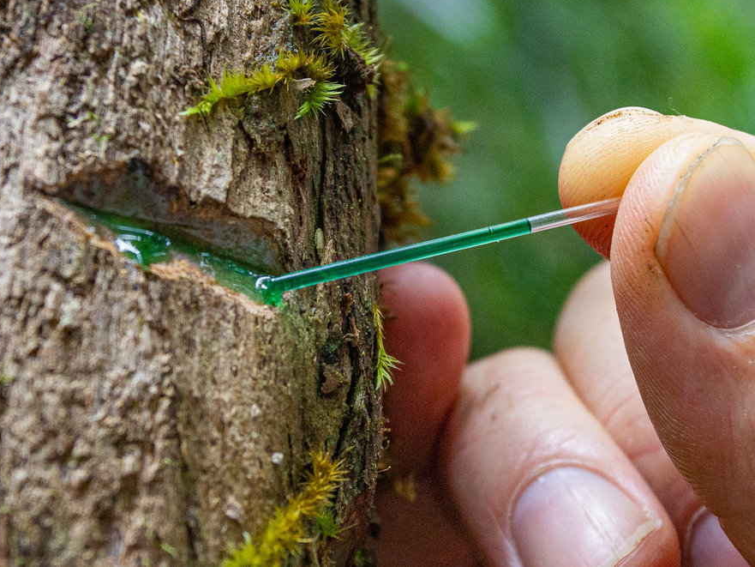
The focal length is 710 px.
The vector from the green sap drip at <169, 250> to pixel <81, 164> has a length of 11 mm.
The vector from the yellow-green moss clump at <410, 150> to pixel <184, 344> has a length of 62 mm.
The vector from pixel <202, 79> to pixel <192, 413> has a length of 31 mm.
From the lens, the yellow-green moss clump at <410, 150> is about 115 mm away.
